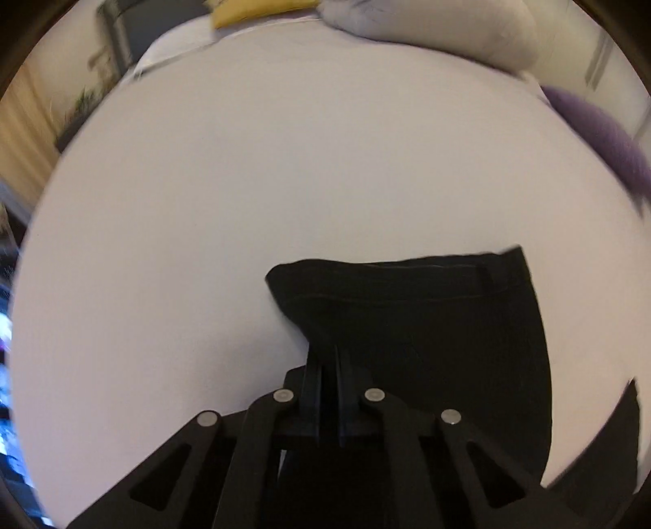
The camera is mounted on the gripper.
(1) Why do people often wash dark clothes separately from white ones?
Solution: To stop dye staining the whites
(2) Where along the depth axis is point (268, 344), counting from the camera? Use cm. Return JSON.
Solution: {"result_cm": 12.9}
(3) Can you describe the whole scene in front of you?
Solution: A wide-angle view shows a black gripper at a piece of dark cloth, lying on a large, smooth white surface. Soft, cushion-like items in yellow, pale grey and purple sit along the far side. A beige curtain hangs at the upper left, and some bluish light shows at the lower left.
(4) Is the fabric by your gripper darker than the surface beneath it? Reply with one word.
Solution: Yes
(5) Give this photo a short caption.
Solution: A robot gripper holds a piece of dark fabric over a broad white surface.
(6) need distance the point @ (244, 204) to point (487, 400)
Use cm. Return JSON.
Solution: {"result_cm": 20.5}
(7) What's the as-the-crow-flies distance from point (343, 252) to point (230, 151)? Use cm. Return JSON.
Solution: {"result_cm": 14.0}
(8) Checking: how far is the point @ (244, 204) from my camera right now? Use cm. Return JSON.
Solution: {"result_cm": 16.5}
